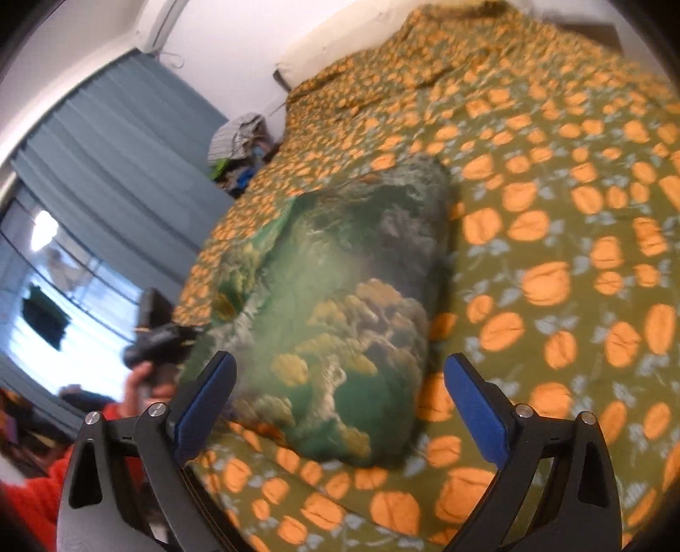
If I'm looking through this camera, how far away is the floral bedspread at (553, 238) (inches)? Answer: Depth: 7.2 inches.
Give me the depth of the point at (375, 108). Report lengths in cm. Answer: It's 79.0 centimetres away.
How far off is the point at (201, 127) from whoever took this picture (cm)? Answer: I'd estimate 185.9 centimetres.
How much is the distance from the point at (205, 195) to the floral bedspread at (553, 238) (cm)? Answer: Straight line: 210.4 centimetres.
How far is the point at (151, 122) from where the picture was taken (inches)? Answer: Roughly 58.9 inches.
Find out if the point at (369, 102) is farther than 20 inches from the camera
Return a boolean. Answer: True
